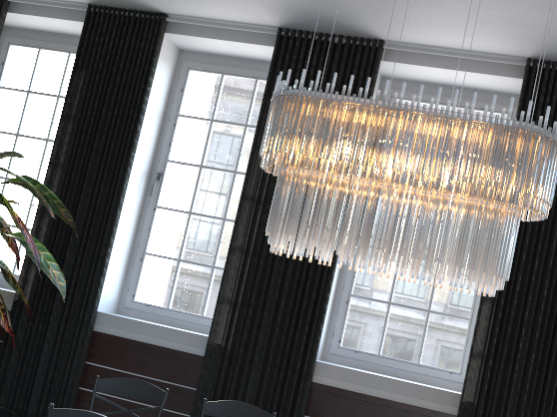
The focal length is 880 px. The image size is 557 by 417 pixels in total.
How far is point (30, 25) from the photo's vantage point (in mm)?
6889

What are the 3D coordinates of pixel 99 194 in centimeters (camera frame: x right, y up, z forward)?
(-121, 10, 608)

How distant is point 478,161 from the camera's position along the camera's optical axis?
3455 mm

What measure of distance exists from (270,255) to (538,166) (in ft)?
8.28

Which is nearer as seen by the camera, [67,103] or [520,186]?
[520,186]

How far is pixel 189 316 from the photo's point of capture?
617 centimetres

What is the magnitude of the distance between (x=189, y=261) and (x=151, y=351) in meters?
0.73

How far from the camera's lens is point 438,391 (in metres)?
5.27

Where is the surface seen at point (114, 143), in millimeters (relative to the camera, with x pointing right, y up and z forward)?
(-1120, 445, 6125)

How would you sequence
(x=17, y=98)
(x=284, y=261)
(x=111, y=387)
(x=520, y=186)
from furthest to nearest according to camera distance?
(x=17, y=98) > (x=284, y=261) > (x=111, y=387) > (x=520, y=186)

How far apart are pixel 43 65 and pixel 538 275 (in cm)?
407

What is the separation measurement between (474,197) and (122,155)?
3.23 meters

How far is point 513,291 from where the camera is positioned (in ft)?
17.1

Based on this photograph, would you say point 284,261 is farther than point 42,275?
No

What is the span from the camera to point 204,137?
21.1 ft

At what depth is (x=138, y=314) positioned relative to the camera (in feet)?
20.7

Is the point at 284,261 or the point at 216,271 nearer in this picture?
the point at 284,261

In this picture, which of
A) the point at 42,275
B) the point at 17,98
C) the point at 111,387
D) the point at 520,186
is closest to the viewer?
the point at 520,186

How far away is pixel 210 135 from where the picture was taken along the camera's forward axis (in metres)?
6.40

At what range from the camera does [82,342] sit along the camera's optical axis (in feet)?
19.4

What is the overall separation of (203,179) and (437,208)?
10.1ft

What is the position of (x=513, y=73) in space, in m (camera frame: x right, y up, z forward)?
(1.47, 0.85, 5.51)

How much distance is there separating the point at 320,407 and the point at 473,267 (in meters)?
2.31
